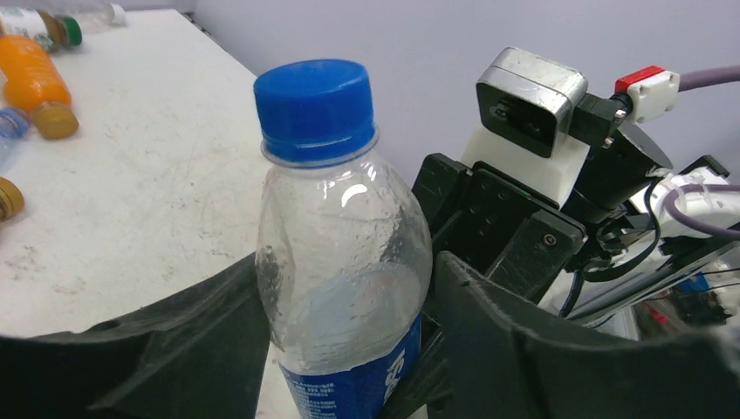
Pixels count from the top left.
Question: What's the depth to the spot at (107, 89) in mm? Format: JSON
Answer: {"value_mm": 544}

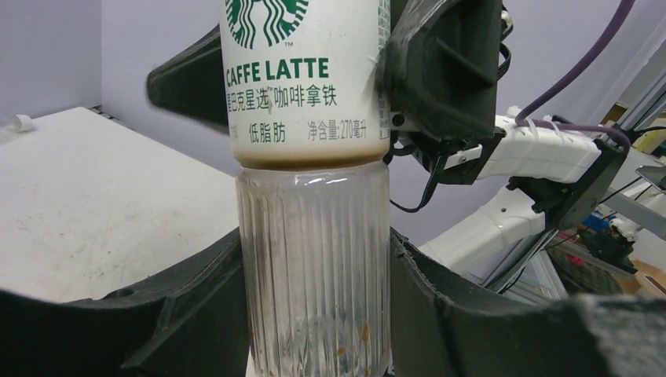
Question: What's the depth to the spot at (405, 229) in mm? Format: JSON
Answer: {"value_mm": 790}

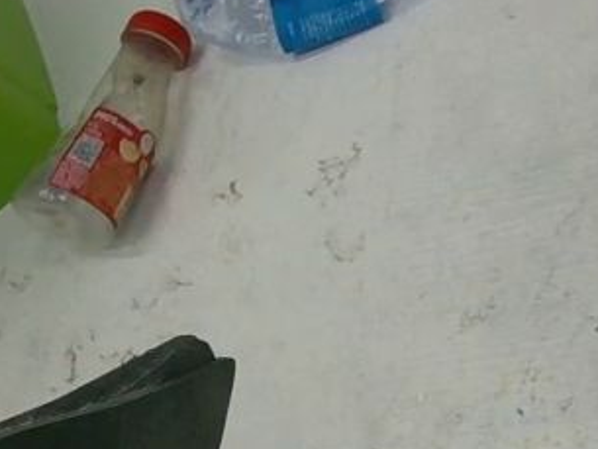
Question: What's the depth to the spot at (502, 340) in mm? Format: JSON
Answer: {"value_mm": 369}

